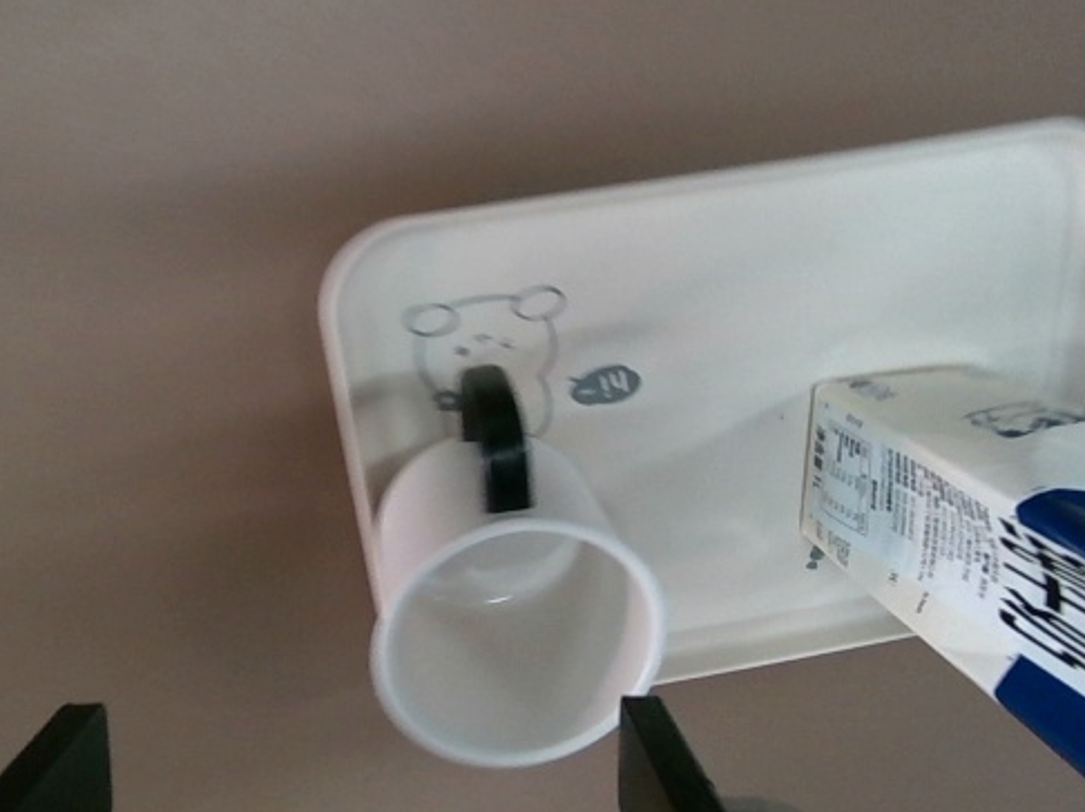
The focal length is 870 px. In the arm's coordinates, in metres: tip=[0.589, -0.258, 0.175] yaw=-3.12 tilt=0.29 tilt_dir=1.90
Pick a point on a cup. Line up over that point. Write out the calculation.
Cup: at (519, 616)
Going straight down, the gripper lands at: (353, 390)
Offset right in the picture: about 0.065 m
Offset up in the picture: about -0.103 m
Picture right, in the arm's axes = (cos(yaw), sin(yaw)) = (cos(-3.12), sin(-3.12)) = (-1.000, -0.022)
Picture up, in the arm's axes = (-sin(yaw), cos(yaw)) = (0.022, -1.000)
Move = offset right * picture right + offset up * picture up = 0.065 * (-1.000, -0.022) + (-0.103) * (0.022, -1.000) = (-0.067, 0.102) m
New position = tip + move = (0.589, -0.258) + (-0.067, 0.102) = (0.522, -0.156) m
Distance to move = sqrt((-0.067)^2 + 0.102^2) = 0.122 m
Lined up already (within 0.02 m)? 0.122 >= 0.02, so no
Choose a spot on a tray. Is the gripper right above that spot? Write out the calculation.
Tray: at (664, 317)
Going straight down, the gripper lands at: (353, 390)
Offset right in the picture: about 0.121 m
Offset up in the picture: about 0.021 m
Picture right, in the arm's axes = (cos(yaw), sin(yaw)) = (cos(-3.12), sin(-3.12)) = (-1.000, -0.022)
Picture up, in the arm's axes = (-sin(yaw), cos(yaw)) = (0.022, -1.000)
Move = offset right * picture right + offset up * picture up = 0.121 * (-1.000, -0.022) + 0.021 * (0.022, -1.000) = (-0.121, -0.024) m
New position = tip + move = (0.589, -0.258) + (-0.121, -0.024) = (0.468, -0.282) m
Distance to move = sqrt((-0.121)^2 + (-0.024)^2) = 0.123 m
Lined up (within 0.02 m)? 0.123 >= 0.02, so no
